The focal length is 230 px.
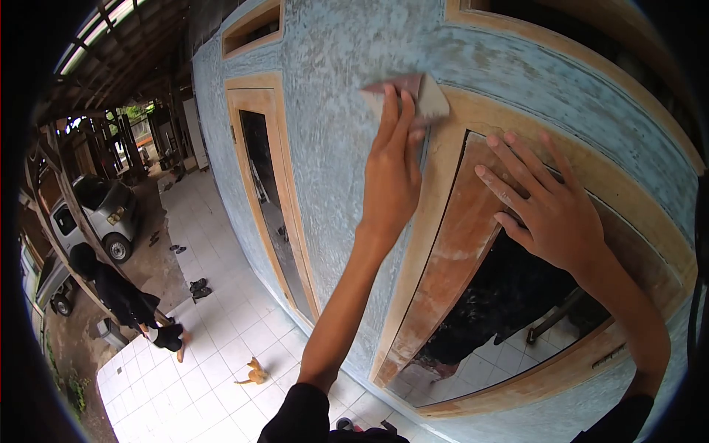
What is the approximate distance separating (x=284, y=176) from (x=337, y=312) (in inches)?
17.04

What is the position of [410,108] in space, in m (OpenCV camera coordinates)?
(0.050, -0.133, 0.228)

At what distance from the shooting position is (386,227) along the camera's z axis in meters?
0.250

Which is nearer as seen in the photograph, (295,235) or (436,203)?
(436,203)

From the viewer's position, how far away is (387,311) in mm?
550

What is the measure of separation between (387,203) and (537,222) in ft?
0.521

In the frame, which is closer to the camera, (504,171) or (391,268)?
(504,171)

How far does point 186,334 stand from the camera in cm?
164.5

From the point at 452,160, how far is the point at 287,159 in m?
0.413

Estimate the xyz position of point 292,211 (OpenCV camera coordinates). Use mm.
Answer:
(-220, -45, 652)

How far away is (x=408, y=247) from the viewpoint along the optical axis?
1.235 feet

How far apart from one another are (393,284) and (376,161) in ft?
0.993

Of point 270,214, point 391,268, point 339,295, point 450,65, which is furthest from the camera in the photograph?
point 270,214

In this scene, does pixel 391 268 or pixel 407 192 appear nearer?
pixel 407 192

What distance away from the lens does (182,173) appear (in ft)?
14.576

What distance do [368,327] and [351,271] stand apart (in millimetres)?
504

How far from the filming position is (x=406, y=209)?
245 mm

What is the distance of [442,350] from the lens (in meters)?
1.034

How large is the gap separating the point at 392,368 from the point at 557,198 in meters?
0.899

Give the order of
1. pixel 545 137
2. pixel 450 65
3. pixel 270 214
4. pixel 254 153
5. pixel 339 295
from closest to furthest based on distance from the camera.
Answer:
pixel 545 137, pixel 450 65, pixel 339 295, pixel 254 153, pixel 270 214

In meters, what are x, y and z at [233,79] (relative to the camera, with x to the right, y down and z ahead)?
(-0.445, -0.489, 0.540)

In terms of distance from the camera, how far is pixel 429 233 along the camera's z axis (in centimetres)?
33.1

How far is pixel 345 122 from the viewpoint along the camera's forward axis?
1.080ft
